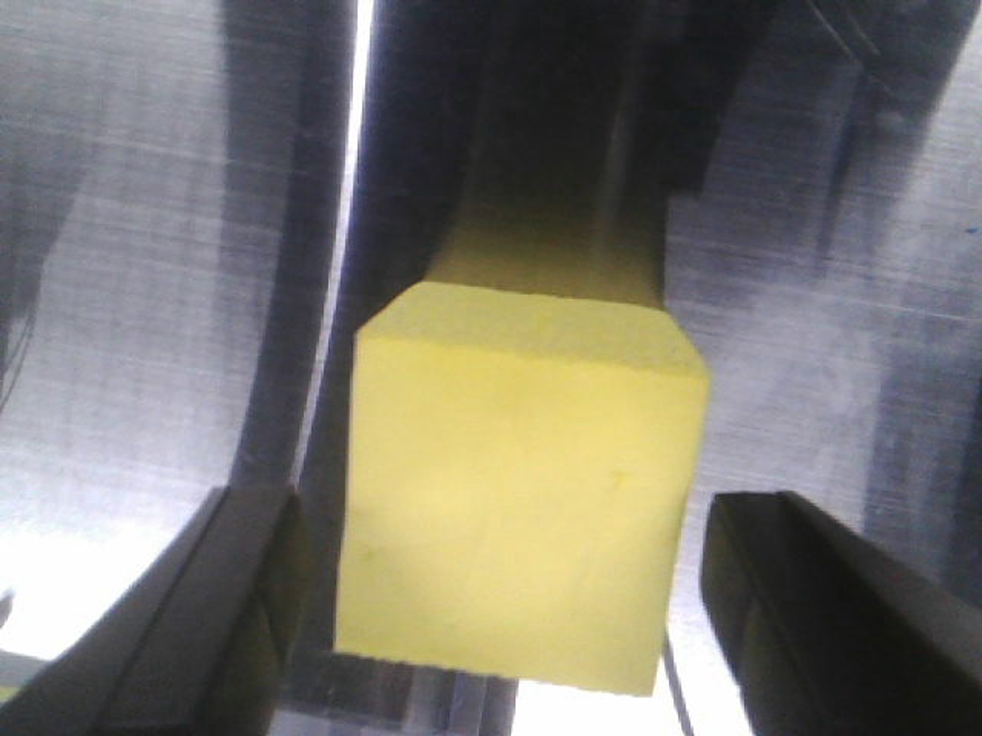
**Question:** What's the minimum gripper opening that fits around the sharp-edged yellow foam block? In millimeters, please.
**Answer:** 53

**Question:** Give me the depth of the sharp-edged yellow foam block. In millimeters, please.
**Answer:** 115

